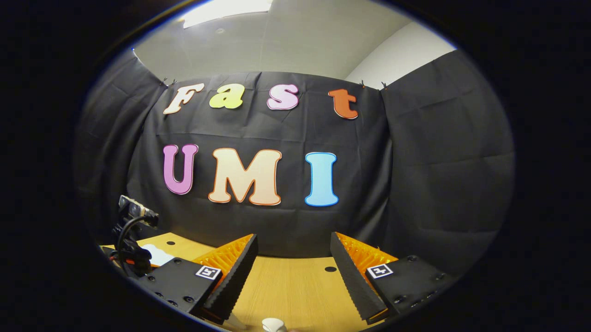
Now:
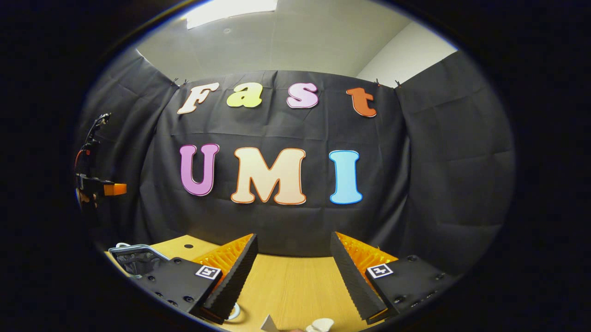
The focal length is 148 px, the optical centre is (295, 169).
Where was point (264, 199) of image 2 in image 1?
[239, 199]
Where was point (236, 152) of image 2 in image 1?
[214, 152]
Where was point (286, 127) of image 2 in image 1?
[265, 128]
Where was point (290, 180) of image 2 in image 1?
[265, 181]
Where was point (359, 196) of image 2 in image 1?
[335, 199]
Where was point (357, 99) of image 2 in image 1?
[338, 101]
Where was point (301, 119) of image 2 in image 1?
[279, 121]
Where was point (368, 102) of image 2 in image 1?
[350, 103]
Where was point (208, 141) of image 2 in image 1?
[189, 142]
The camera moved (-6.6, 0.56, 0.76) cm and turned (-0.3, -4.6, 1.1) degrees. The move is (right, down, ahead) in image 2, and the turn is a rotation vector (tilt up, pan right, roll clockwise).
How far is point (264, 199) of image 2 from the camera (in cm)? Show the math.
Match in image 1: (239, 199)
Lens distortion: too large to triangulate
Depth ≈ 71.1 cm
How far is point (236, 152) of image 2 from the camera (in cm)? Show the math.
Match in image 1: (214, 152)
Lens distortion: too large to triangulate
Depth ≈ 73.5 cm
